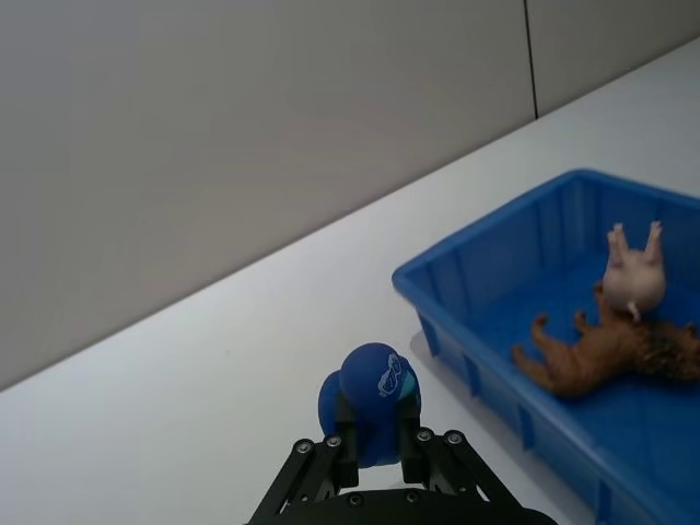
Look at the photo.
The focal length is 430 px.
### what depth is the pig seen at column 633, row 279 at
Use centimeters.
about 23.6 centimeters

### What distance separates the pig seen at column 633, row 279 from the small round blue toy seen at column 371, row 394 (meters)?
about 0.171 meters

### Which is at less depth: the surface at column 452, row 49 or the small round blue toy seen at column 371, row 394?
the small round blue toy seen at column 371, row 394

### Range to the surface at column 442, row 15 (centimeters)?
about 49.2 centimeters

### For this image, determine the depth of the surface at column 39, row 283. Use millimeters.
about 422 millimeters

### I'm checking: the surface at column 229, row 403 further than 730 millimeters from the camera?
no

